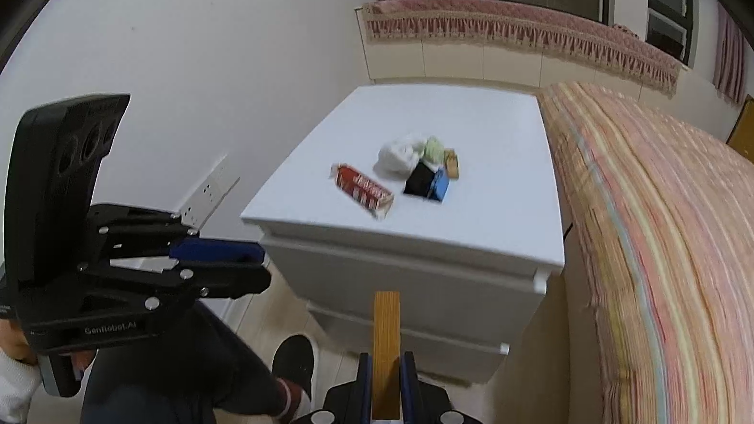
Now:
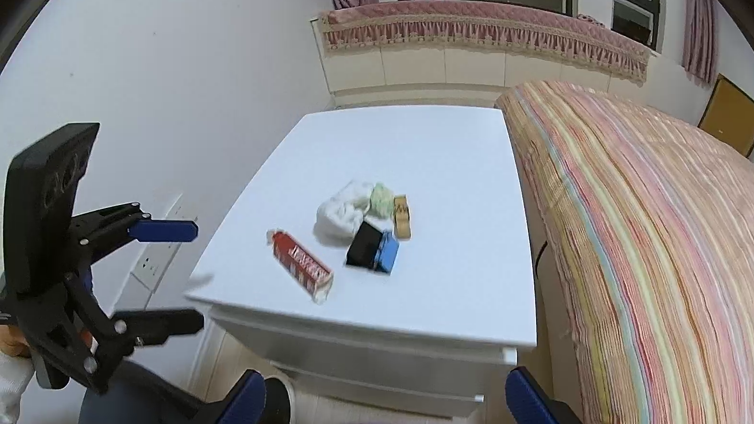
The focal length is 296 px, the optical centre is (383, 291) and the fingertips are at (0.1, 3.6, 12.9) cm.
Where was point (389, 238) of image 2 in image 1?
[441, 175]
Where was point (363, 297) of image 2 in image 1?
[418, 217]
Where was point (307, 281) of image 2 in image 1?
[370, 201]
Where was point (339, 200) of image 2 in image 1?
[400, 143]
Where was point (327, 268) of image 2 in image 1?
[389, 191]
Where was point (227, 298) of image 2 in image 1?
[290, 217]
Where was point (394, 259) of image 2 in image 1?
[445, 191]
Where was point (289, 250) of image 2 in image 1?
[354, 177]
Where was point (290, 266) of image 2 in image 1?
[353, 191]
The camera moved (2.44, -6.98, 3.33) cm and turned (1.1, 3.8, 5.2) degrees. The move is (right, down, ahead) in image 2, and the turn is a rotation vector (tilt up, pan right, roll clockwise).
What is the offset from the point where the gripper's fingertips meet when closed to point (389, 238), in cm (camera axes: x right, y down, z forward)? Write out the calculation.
Match in image 1: (441, 175)
Lens distortion: too large to triangulate
Depth ~ 24.7 cm
Right of the camera = (x - centre x) * depth / focal length = (389 - 383) * 24.7 / 296 = 0.5 cm
Down from the camera = (y - centre y) * depth / focal length = (238 - 291) * 24.7 / 296 = -4.4 cm
From the fingertips = (right, down, depth) - fingertips = (0.5, -4.4, 24.7) - (0.1, 3.6, 12.9) = (0.4, -8.0, 11.8) cm
Between the fingers? no
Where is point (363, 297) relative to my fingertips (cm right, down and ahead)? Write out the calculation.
Match in image 1: (418, 217)
Lens distortion: small
With the camera's turn undone = (418, 217) rotated by (-1.1, -3.8, -5.2) degrees = (392, 221)
Shift in y = 221 - 297 = -76 px
Pixels from centre = 221 - 291 = -70 px
Depth = (focal length * move down - pixels from centre * move ahead) / shift = (296 * (-6.98) - (-70) * 3.33) / (-76) = (-2066.08 - (-233.1)) / (-76) = -1832.98 / (-76) = 24.1 cm
Right of the camera = (x - centre x) * depth / focal length = (363 - 383) * 24.1 / 296 = -1.6 cm
Down from the camera = (y - centre y) * depth / focal length = (297 - 291) * 24.1 / 296 = 0.5 cm
From the fingertips = (right, down, depth) - fingertips = (-1.6, 0.5, 24.1) - (0.1, 3.6, 12.9) = (-1.7, -3.1, 11.2) cm
Between the fingers? no
